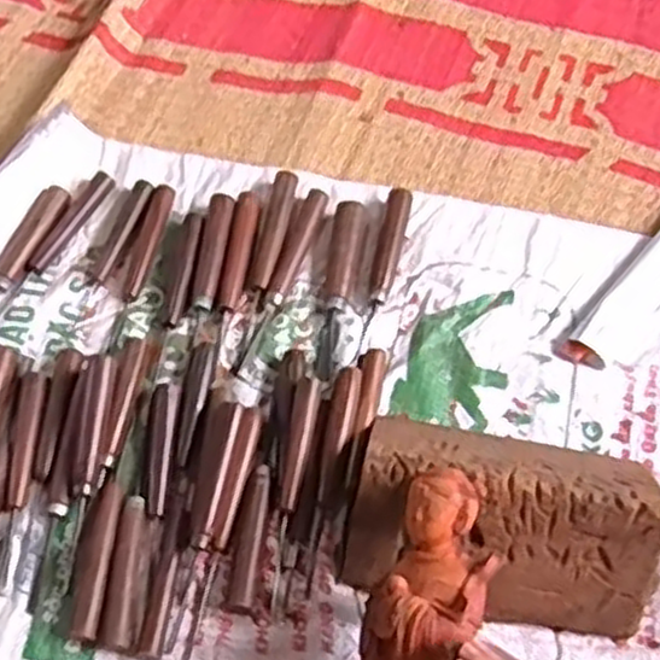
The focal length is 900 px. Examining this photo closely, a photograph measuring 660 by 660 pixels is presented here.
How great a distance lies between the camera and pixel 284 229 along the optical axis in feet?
2.517

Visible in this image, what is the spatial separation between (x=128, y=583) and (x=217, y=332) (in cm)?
21.2

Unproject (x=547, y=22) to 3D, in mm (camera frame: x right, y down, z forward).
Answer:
(213, -301, 911)

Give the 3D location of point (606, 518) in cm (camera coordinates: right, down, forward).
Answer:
(18.4, 12.6, 59.8)

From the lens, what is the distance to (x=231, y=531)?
64.3cm

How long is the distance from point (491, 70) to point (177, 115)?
0.302m

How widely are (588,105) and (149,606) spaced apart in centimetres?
60.0

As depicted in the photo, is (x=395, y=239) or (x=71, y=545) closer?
(x=71, y=545)

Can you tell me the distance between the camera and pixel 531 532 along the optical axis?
60.7cm

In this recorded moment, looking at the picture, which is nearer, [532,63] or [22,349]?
[22,349]

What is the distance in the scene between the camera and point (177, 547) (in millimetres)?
636

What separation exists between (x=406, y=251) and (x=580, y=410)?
197 mm

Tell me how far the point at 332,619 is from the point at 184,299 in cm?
28.4

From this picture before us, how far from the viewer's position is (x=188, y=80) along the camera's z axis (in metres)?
0.877

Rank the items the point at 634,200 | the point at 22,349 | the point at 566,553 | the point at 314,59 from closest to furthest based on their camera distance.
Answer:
the point at 566,553
the point at 22,349
the point at 634,200
the point at 314,59

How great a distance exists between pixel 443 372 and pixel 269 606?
0.228 m

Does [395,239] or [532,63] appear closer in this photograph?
[395,239]

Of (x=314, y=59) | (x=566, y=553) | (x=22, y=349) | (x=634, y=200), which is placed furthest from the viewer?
(x=314, y=59)

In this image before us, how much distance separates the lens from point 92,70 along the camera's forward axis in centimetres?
86.3

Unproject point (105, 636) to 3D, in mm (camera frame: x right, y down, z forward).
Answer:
(-154, 210, 602)

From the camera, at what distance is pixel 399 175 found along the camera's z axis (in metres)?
0.824

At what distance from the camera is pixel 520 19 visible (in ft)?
3.020

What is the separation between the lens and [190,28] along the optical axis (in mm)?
907
